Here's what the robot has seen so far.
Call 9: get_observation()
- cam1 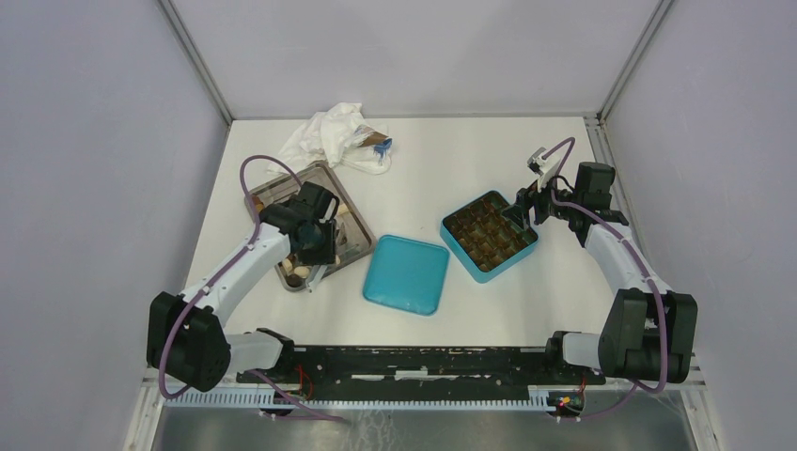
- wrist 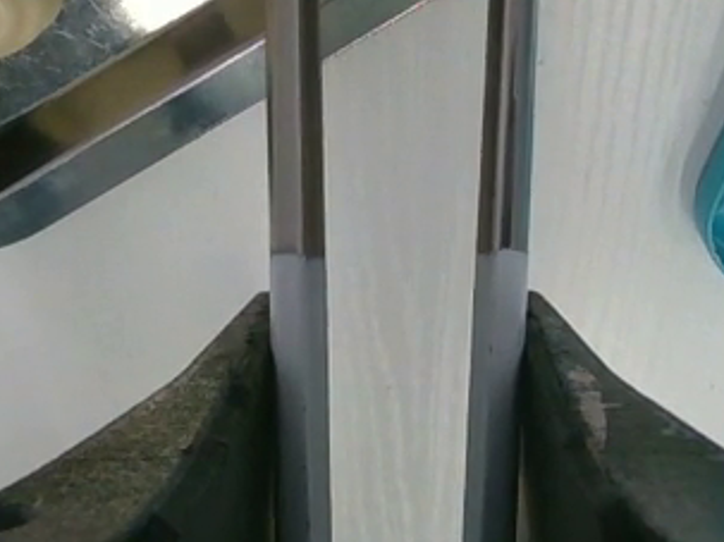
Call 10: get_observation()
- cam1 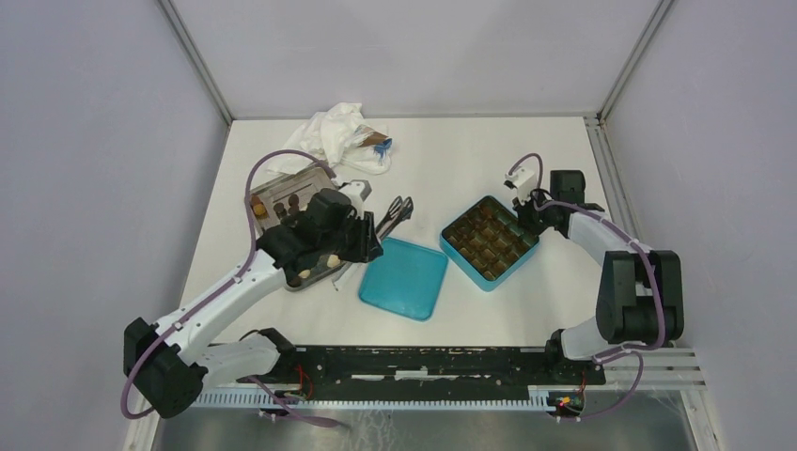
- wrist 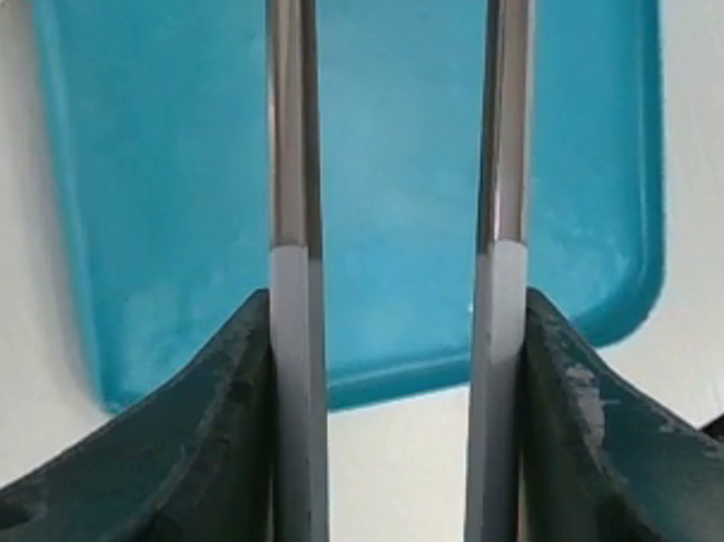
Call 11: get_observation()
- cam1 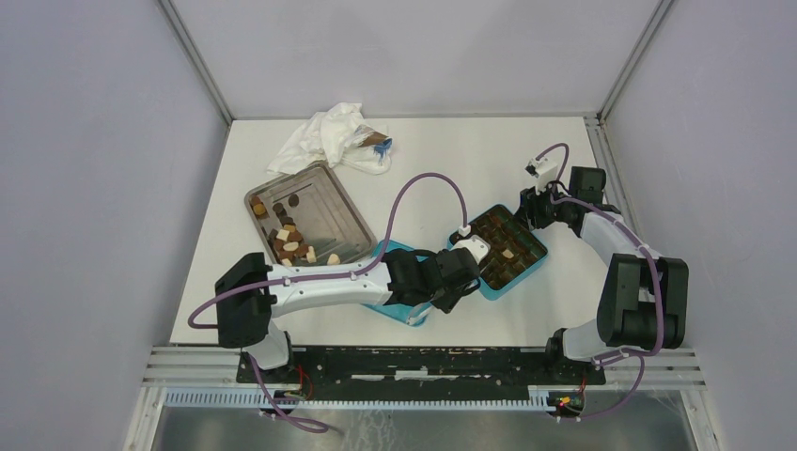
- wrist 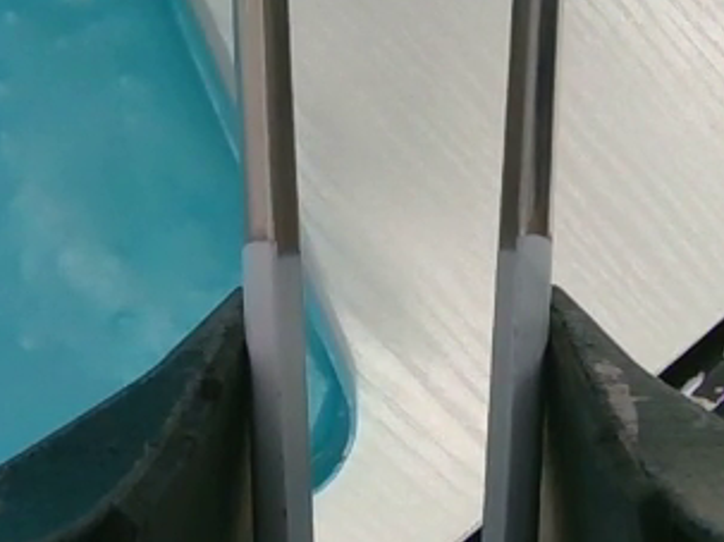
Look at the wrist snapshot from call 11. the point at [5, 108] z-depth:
23.8 cm
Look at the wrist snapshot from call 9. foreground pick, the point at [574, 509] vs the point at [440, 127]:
the point at [574, 509]
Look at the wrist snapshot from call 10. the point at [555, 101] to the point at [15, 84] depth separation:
5.1 cm
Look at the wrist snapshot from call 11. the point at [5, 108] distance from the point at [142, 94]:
3.1 cm
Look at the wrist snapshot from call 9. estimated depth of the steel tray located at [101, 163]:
21.7 cm
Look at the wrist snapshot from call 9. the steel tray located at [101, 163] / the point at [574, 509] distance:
16.4 cm
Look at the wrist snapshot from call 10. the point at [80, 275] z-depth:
28.4 cm
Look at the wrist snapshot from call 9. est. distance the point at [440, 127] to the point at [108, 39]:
7.3 cm
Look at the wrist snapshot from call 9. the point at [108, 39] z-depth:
21.1 cm
